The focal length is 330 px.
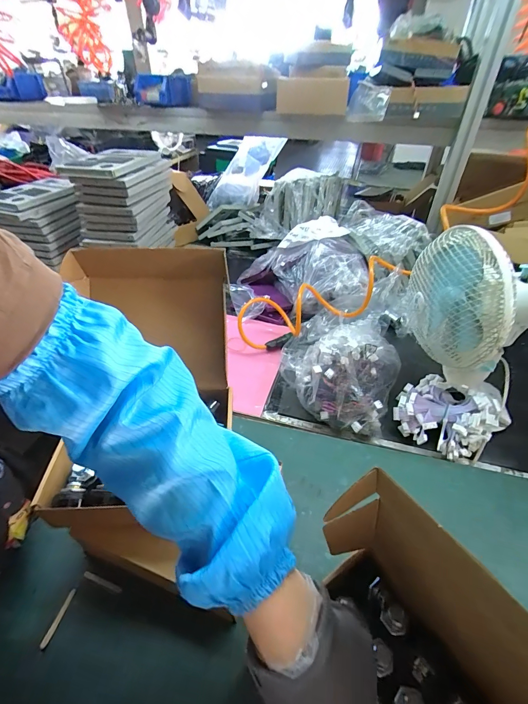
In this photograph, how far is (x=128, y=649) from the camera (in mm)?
349

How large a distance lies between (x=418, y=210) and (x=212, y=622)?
1111 mm

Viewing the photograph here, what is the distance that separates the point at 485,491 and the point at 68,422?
53.9 cm

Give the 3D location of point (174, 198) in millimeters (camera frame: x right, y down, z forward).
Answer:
(-313, -540, 1161)

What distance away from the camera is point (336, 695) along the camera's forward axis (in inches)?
8.90

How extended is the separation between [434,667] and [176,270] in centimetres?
52.5

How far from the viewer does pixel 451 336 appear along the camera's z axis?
1.584 ft

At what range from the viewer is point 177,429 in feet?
0.74

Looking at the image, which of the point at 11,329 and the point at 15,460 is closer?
the point at 11,329

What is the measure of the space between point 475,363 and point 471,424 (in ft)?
0.32

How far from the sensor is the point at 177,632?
35.9 centimetres

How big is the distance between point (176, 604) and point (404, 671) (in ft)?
0.80

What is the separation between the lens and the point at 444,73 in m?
0.76

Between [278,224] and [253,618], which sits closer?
[253,618]

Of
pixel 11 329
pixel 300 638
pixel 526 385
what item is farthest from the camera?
pixel 526 385

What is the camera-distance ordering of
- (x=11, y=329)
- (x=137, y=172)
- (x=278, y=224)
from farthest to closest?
(x=278, y=224) > (x=137, y=172) > (x=11, y=329)

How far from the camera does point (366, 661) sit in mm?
243

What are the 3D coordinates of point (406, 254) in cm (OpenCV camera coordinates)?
(33.3, -22.9, 77.3)

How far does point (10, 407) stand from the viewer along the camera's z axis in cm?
19.8

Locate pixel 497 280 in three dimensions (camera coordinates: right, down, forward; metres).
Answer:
(0.293, -0.090, 0.415)

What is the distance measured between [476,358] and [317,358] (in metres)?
0.23

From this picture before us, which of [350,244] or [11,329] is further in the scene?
[350,244]

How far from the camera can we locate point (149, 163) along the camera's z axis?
0.86 meters
